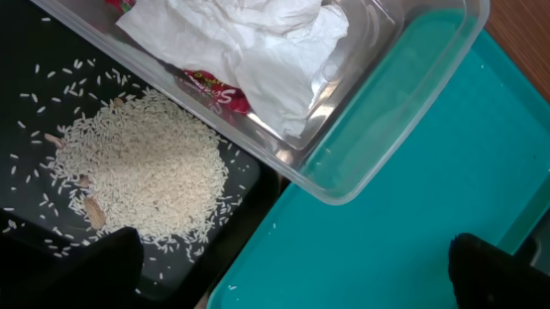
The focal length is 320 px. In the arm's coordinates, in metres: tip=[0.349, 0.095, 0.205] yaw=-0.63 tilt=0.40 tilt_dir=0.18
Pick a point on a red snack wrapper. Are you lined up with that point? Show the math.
Red snack wrapper: pixel (229, 96)
Spot straight below the gripper: (243, 152)
Offset right in the picture ≈ -0.004 m
Offset up in the picture ≈ 0.033 m
Picture right, in the arm's axes = (cos(yaw), sin(yaw)) = (cos(-0.63), sin(-0.63)) = (0.808, -0.589)
Picture up, in the arm's axes = (-sin(yaw), cos(yaw)) = (0.589, 0.808)
Move = offset right × picture right + offset up × picture up = -0.004 × (0.808, -0.589) + 0.033 × (0.589, 0.808) = (0.016, 0.029) m
Target = tip + move = (0.349, 0.095) + (0.016, 0.029) = (0.365, 0.124) m
Distance to move = √(0.016² + 0.029²) = 0.033 m
Lined up (within 0.02 m)? 0.033 ≥ 0.02, so no
